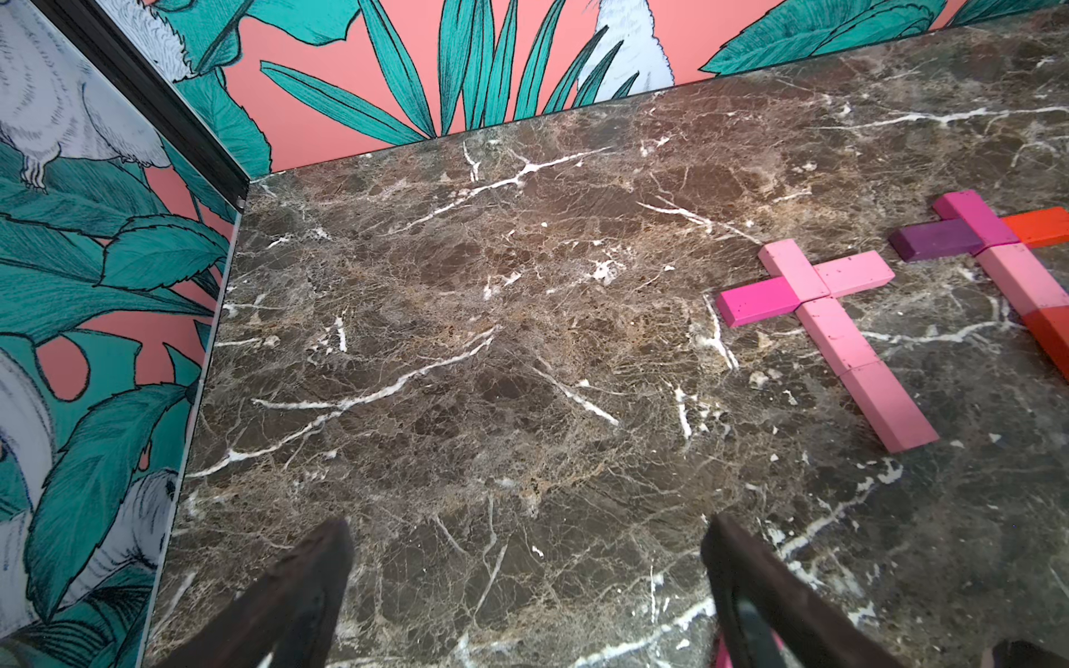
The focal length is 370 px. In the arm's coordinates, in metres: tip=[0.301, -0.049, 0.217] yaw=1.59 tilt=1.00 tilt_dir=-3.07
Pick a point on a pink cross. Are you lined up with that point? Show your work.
Pink cross: pixel (807, 288)
Where the gripper would land if lowered straight down: (547, 551)
Offset right in the picture ≈ 0.236 m
Offset up in the picture ≈ 0.188 m
Picture right, in the arm's axes = (cos(yaw), sin(yaw)) = (cos(1.59), sin(1.59)) = (-0.019, 1.000)
Picture up, in the arm's axes = (-sin(yaw), cos(yaw)) = (-1.000, -0.019)
Move = offset right × picture right + offset up × picture up = 0.236 × (-0.019, 1.000) + 0.188 × (-1.000, -0.019) = (-0.192, 0.232) m
Goal = tip + move = (0.301, -0.049) + (-0.192, 0.232) = (0.109, 0.183) m
Length of the move = √((-0.192)² + 0.232²) = 0.301 m
Lined up (within 0.02 m)? 0.301 ≥ 0.02, so no
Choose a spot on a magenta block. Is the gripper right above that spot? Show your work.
Magenta block: pixel (763, 300)
Where the gripper would land if lowered straight down: (547, 551)
Offset right in the picture ≈ 0.195 m
Offset up in the picture ≈ 0.178 m
Picture right, in the arm's axes = (cos(yaw), sin(yaw)) = (cos(1.59), sin(1.59)) = (-0.019, 1.000)
Picture up, in the arm's axes = (-sin(yaw), cos(yaw)) = (-1.000, -0.019)
Move = offset right × picture right + offset up × picture up = 0.195 × (-0.019, 1.000) + 0.178 × (-1.000, -0.019) = (-0.182, 0.192) m
Goal = tip + move = (0.301, -0.049) + (-0.182, 0.192) = (0.119, 0.143) m
Length of the move = √((-0.182)² + 0.192²) = 0.265 m
Lined up (within 0.02 m)? 0.265 ≥ 0.02, so no
